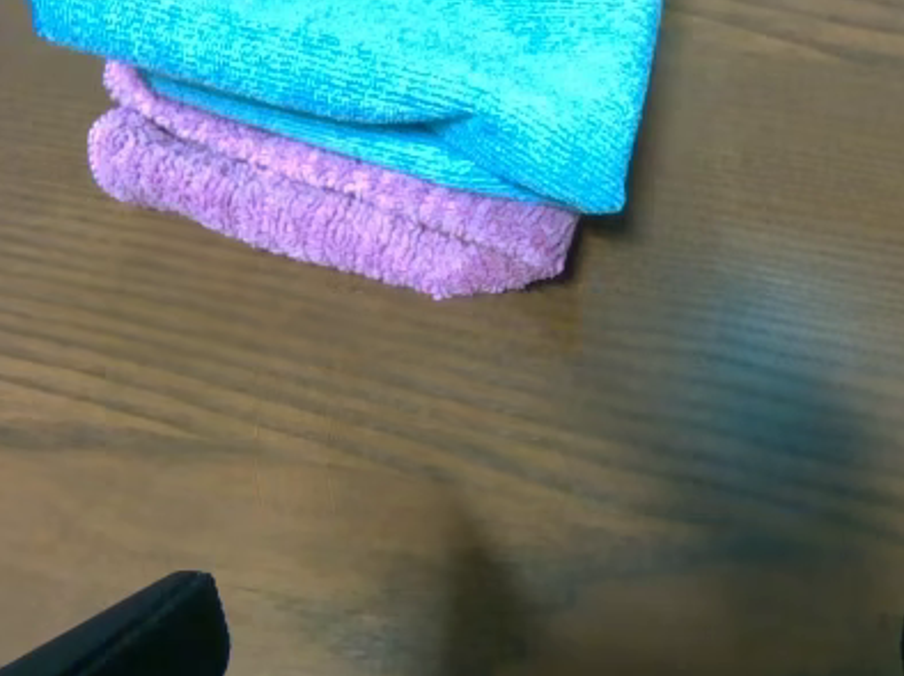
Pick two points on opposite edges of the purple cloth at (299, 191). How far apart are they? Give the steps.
True size: about 14.6 cm
Edge pixels: (95, 124), (553, 275)
Apparent size = sqrt((553 - 95)^2 + (275 - 124)^2) = 482 px
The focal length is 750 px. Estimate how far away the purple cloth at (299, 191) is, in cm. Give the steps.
Depth = focal length * true size / apparent size = 750 * 14.6 / 482 = 22.7 cm
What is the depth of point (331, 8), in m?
0.199
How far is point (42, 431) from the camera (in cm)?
20.3
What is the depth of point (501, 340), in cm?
21.5
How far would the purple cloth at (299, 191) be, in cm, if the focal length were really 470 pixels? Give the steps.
Depth = focal length * true size / apparent size = 470 * 14.6 / 482 = 14.2 cm
